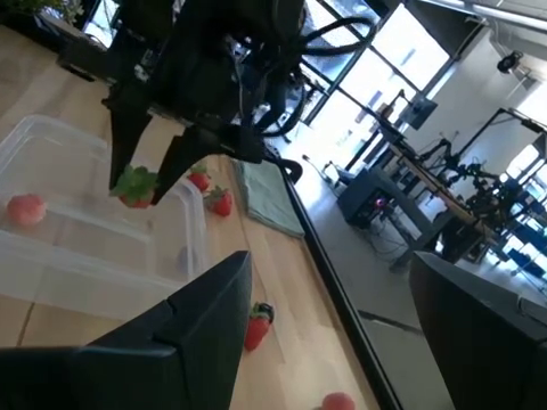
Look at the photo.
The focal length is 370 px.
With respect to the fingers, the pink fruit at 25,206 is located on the left.
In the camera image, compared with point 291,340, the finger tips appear higher.
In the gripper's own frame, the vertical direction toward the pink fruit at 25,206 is down.
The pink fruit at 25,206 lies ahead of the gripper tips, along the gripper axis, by 193mm.
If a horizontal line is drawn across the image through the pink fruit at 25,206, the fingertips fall below it.
